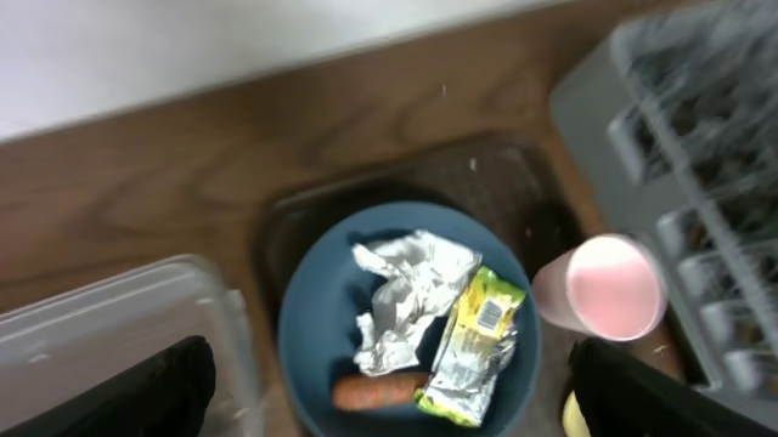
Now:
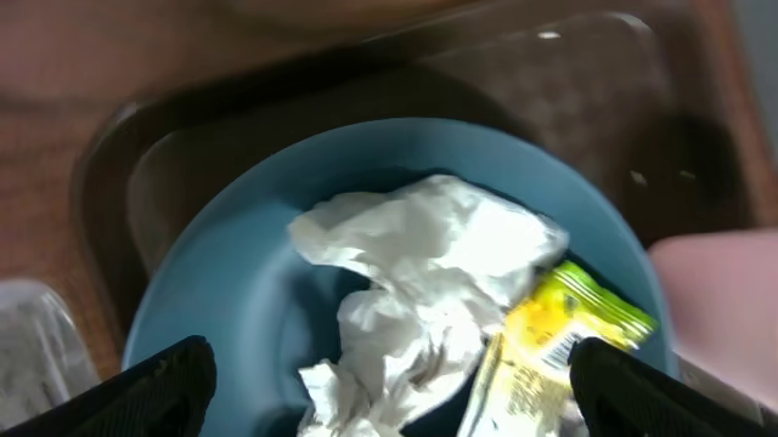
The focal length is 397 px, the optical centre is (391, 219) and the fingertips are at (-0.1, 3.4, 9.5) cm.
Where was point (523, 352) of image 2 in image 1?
[468, 319]
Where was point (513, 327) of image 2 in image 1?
[461, 304]
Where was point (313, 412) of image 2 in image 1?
[362, 343]
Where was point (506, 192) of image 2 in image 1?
[452, 236]
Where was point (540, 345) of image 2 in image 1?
[475, 313]
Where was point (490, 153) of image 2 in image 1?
[441, 218]
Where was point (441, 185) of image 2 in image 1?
[421, 233]
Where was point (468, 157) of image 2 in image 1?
[434, 220]
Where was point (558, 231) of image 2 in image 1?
[477, 253]
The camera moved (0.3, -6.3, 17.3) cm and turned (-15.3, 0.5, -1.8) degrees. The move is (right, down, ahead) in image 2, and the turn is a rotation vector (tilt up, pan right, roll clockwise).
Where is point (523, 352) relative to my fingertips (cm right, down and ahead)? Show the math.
Match in image 1: (468, 319)
Lens distortion: small
Corrected for the turn = (468, 319) rotated by (15.3, -0.5, 1.8) degrees = (461, 213)
Parallax in y = 213 - 352 = -139 px
Pixels from centre = 213 - 219 = -6 px
Depth = (focal length * move down - pixels from centre * move ahead) / parallax = (397 * (-6.3) - (-6) * 17.3) / (-139) = (-2501.1 - (-103.8)) / (-139) = -2397.3 / (-139) = 17.2 cm
Right of the camera = (x - centre x) * depth / focal length = (523 - 391) * 17.2 / 397 = 5.7 cm
Down from the camera = (y - centre y) * depth / focal length = (352 - 219) * 17.2 / 397 = 5.8 cm
Offset = (right, down, depth) - fingertips = (5.7, 5.8, 17.2) - (-0.1, 3.4, 9.5) = (5.8, 2.4, 7.7) cm
Between the fingers? no
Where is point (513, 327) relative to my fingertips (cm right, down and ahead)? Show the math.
Match in image 1: (461, 304)
Lens distortion: small
Corrected for the turn = (461, 304) rotated by (15.3, -0.5, 1.8) degrees = (455, 199)
Parallax in y = 199 - 327 = -128 px
Pixels from centre = 199 - 219 = -20 px
Depth = (focal length * move down - pixels from centre * move ahead) / parallax = (397 * (-6.3) - (-20) * 17.3) / (-128) = (-2501.1 - (-346)) / (-128) = -2155.1 / (-128) = 16.8 cm
Right of the camera = (x - centre x) * depth / focal length = (513 - 391) * 16.8 / 397 = 5.2 cm
Down from the camera = (y - centre y) * depth / focal length = (327 - 219) * 16.8 / 397 = 4.6 cm
Offset = (right, down, depth) - fingertips = (5.2, 4.6, 16.8) - (-0.1, 3.4, 9.5) = (5.3, 1.2, 7.3) cm
Between the fingers? no
